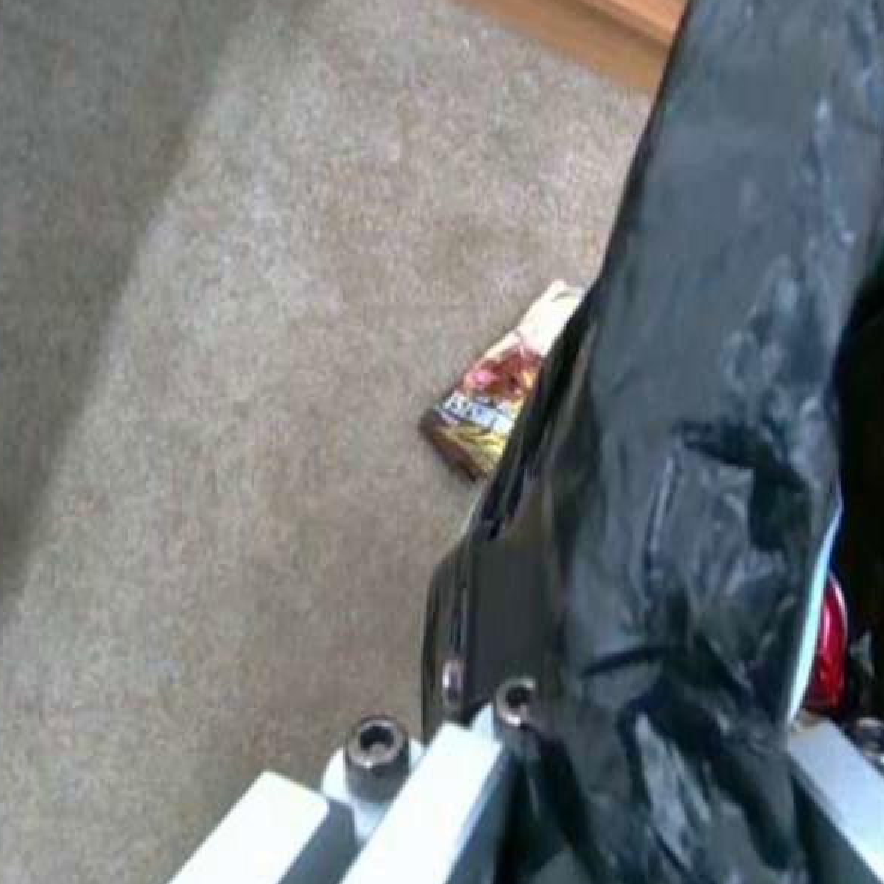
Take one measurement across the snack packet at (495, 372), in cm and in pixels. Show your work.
Real span ≈ 14.0 cm
Edge pixels: (451, 462), (531, 303)
Span in the image = √((531 - 451)² + (462 - 303)²) = 178 px
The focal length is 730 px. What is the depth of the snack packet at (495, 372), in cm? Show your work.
Depth = focal length · real span / span in the image = 730 · 14.0 / 178 = 57.4 cm
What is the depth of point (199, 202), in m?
0.572
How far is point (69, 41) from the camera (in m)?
0.578
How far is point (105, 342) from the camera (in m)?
0.516
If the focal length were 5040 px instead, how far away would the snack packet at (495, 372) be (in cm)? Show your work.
Depth = focal length · real span / span in the image = 5040 · 14.0 / 178 = 396.4 cm
